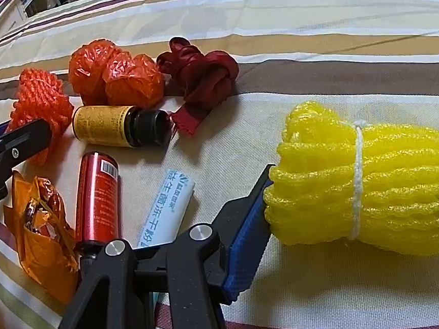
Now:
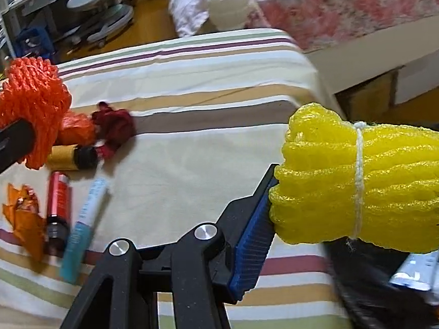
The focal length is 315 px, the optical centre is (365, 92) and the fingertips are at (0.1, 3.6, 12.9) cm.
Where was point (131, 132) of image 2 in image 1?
[232, 89]
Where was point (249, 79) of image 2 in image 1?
[408, 24]
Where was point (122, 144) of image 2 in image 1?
[214, 109]
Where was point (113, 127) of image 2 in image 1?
[203, 82]
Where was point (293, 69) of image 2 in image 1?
out of view
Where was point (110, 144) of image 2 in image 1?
[193, 108]
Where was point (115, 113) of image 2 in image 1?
[203, 57]
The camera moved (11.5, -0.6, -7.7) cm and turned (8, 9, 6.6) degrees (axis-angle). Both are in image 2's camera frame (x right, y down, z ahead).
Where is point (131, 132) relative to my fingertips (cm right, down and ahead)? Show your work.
In image 1: (232, 89)
Lens distortion: too large to triangulate
Estimated depth ≈ 22.9 cm
Right of the camera ≈ -21.6 cm
Down from the camera ≈ 3.7 cm
Offset = (right, down, depth) - fingertips = (-21.6, 3.7, 22.9) - (0.1, 3.6, 12.9) = (-21.7, 0.1, 10.0) cm
Is that point where the fingertips would close? no
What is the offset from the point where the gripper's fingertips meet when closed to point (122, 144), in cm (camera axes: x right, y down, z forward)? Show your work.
In image 1: (214, 109)
Lens distortion: too large to triangulate
Estimated depth ≈ 22.4 cm
Right of the camera ≈ -22.6 cm
Down from the camera ≈ 4.8 cm
Offset = (right, down, depth) - fingertips = (-22.6, 4.8, 22.4) - (0.1, 3.6, 12.9) = (-22.7, 1.2, 9.5) cm
Is that point where the fingertips would close? no
